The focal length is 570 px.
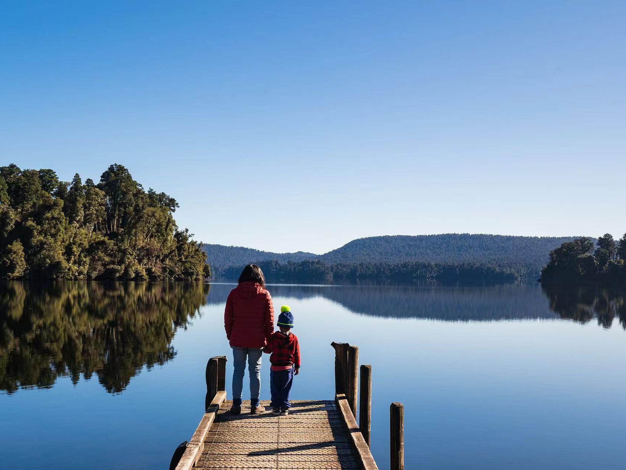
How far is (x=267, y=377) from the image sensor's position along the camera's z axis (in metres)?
19.5

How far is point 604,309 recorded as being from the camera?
60.7 m

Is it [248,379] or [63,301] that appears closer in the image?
[248,379]

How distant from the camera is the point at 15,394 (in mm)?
15655

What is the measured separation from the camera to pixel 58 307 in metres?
39.2

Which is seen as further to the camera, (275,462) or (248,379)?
(248,379)

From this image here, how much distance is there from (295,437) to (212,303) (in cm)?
4820

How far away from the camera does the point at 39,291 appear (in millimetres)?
56082

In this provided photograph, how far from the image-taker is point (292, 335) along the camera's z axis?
35.1 ft

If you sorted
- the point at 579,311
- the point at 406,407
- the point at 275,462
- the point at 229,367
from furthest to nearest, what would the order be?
the point at 579,311
the point at 229,367
the point at 406,407
the point at 275,462

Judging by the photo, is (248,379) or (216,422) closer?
(216,422)

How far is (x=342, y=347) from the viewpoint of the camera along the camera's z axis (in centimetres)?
1299

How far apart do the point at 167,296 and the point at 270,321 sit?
51.8 m

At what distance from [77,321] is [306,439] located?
24.9 m

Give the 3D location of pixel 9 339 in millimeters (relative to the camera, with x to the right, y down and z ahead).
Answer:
(-12975, 4460, 23941)

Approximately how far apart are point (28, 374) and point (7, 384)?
1470mm

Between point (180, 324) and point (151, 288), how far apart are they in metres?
42.7

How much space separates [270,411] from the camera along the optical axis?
37.8 ft

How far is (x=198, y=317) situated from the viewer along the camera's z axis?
1576 inches

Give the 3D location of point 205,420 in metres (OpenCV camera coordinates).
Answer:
(-1.91, 3.31, 10.12)

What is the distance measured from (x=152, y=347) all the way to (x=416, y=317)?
106ft

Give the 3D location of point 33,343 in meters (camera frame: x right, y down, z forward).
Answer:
(-11.65, 4.51, 23.43)

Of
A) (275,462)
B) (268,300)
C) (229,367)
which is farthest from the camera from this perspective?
(229,367)
